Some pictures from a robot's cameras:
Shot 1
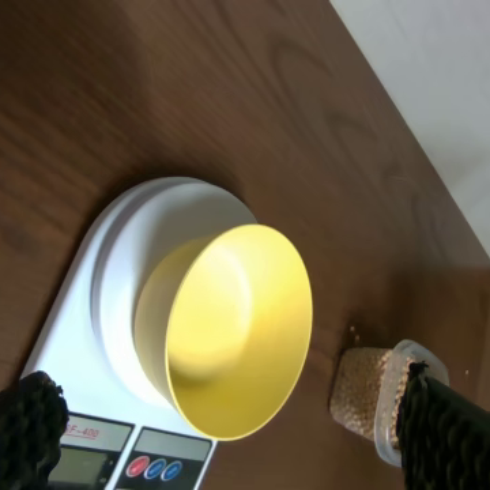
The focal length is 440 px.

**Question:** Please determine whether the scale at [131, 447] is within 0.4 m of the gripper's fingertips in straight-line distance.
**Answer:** Yes.

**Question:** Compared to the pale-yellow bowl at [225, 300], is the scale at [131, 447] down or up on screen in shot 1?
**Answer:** Down.

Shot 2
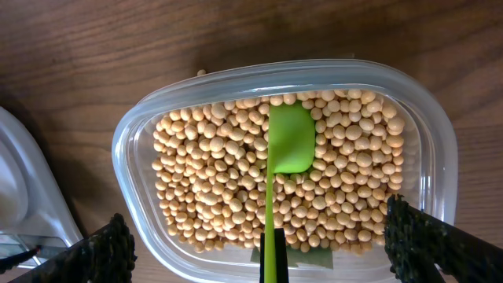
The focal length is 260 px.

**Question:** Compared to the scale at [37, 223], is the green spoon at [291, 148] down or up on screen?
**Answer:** Up.

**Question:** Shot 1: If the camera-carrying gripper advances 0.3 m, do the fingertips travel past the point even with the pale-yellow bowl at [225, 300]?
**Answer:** Yes.

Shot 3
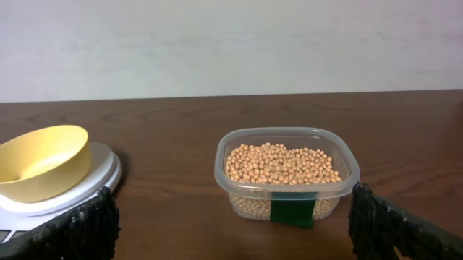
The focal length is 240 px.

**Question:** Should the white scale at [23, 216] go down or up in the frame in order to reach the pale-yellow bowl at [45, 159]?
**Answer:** Up.

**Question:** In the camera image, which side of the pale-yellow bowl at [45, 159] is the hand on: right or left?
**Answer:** Right.

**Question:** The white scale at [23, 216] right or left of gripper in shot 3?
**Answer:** Left.

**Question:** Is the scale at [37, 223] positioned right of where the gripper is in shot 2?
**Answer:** No.

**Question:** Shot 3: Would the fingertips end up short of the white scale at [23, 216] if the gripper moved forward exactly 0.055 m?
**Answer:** Yes.

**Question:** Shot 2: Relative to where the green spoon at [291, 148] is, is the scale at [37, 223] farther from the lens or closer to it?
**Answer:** Farther.

